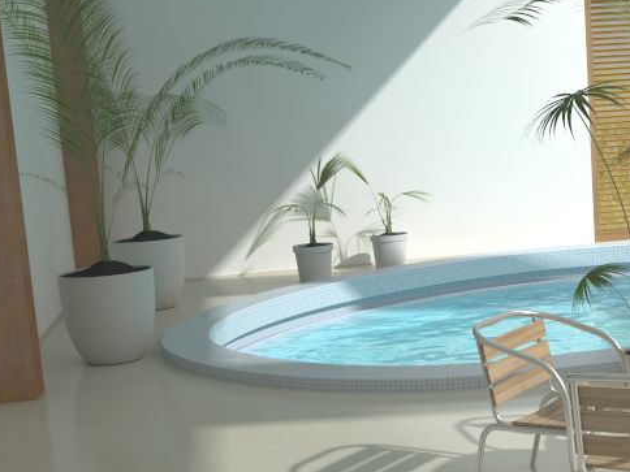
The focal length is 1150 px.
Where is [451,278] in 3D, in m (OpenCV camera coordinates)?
(1.40, 0.44, 11.85)

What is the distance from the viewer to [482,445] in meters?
4.56

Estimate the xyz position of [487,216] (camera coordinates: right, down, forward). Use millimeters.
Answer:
(1938, -223, 12892)

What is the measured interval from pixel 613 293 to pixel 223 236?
4240 millimetres

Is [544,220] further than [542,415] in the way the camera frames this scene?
Yes

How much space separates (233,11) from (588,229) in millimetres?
4613

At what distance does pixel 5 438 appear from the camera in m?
6.43

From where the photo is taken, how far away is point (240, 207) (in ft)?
41.5

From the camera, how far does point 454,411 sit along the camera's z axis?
6.14 metres

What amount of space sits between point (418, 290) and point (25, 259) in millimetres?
5221

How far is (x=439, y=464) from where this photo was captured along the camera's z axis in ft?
17.1

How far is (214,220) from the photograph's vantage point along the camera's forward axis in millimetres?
12642

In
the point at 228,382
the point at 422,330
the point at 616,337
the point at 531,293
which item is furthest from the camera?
the point at 531,293

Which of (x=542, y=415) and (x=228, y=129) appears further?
(x=228, y=129)

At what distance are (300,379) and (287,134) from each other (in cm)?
597

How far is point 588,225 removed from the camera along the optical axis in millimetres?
13002

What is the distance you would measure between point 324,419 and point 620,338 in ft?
11.8

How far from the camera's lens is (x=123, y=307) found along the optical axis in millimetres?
8138

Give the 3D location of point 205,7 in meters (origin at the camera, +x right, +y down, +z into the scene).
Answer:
(-1.13, -2.39, 12.44)

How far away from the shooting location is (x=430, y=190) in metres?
12.8

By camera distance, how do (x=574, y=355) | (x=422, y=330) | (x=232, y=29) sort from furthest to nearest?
(x=232, y=29) → (x=422, y=330) → (x=574, y=355)

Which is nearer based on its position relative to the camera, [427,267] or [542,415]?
[542,415]

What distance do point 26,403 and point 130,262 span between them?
335 centimetres
